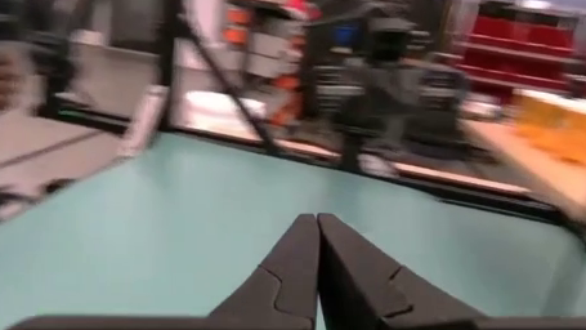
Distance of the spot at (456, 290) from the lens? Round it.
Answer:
Around 0.46 m.
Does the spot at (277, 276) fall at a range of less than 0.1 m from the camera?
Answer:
Yes.
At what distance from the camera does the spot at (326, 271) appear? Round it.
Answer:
Around 0.09 m.
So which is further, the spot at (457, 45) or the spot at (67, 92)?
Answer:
The spot at (457, 45).
